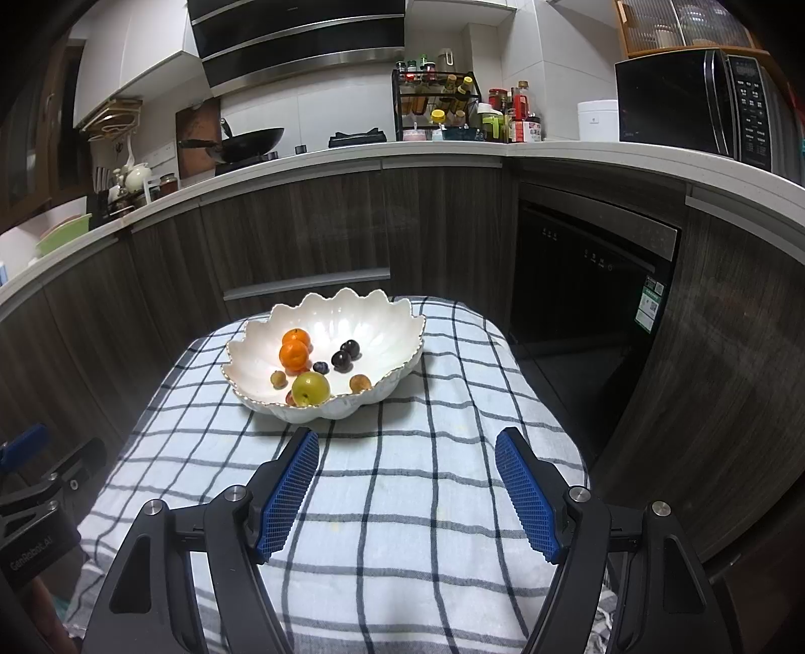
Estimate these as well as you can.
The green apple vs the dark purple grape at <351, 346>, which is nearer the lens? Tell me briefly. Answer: The green apple, I think.
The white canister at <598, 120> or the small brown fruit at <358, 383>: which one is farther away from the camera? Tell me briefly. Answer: The white canister is more distant.
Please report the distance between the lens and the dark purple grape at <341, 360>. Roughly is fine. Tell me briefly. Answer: Close to 422 millimeters.
